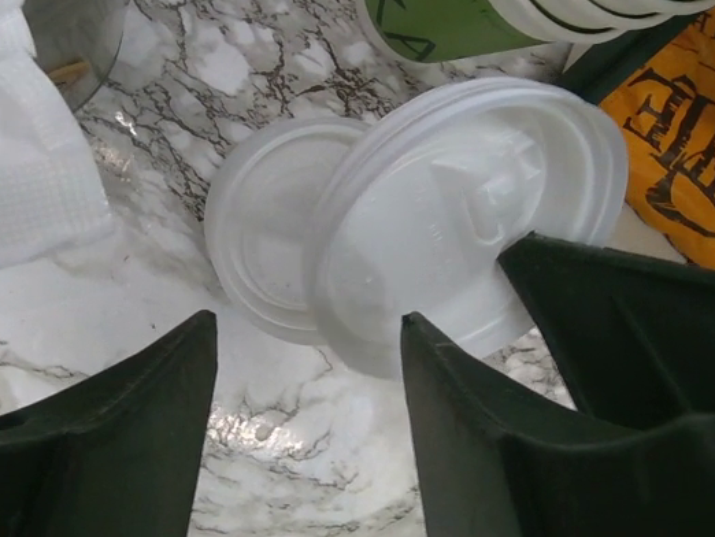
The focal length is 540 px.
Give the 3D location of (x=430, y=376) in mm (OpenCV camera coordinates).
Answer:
(14, 21, 108)

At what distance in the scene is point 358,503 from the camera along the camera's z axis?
0.299m

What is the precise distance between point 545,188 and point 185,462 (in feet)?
0.404

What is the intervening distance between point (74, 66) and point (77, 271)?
0.374ft

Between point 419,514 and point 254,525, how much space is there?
0.103m

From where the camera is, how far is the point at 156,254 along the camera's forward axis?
23.1cm

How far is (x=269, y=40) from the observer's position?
0.793 ft

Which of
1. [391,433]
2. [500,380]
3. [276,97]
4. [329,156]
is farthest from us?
[391,433]

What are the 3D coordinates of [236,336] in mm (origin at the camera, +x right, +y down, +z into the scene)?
(-58, 32, 253)

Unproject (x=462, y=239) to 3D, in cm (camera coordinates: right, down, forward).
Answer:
(3.0, -0.9, 15.6)

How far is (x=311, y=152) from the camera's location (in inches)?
8.31

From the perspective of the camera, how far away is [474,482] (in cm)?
7.7

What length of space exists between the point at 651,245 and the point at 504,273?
0.215 meters

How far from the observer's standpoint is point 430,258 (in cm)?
15.5

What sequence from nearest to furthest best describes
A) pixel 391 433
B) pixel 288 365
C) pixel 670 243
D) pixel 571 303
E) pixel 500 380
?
pixel 500 380, pixel 571 303, pixel 288 365, pixel 391 433, pixel 670 243

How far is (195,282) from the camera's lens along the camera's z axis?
241mm

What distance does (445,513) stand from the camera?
0.315ft

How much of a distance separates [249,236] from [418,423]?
0.118 m

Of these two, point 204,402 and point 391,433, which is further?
point 391,433

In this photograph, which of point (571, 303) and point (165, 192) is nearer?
point (571, 303)

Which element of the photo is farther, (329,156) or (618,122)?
(618,122)

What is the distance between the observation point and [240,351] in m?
0.255
